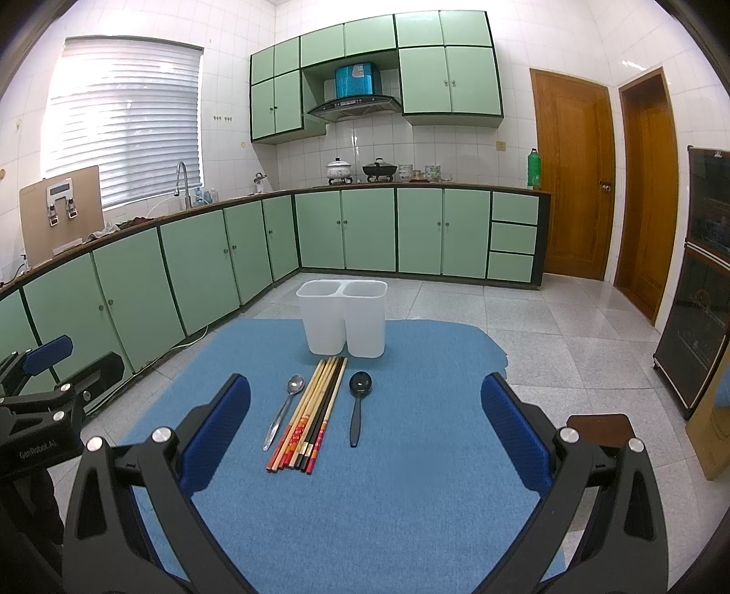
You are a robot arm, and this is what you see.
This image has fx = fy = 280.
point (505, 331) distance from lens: 147.9 centimeters
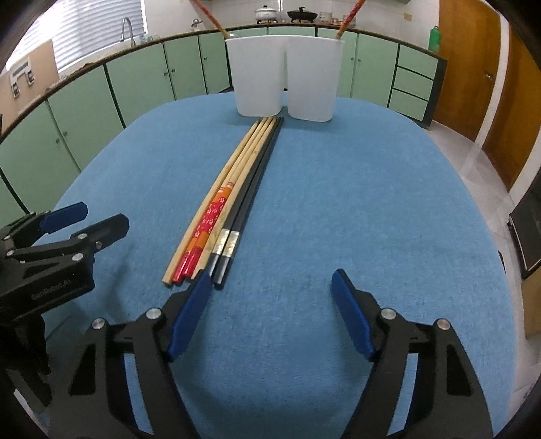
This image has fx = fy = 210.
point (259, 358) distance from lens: 9.6 centimeters
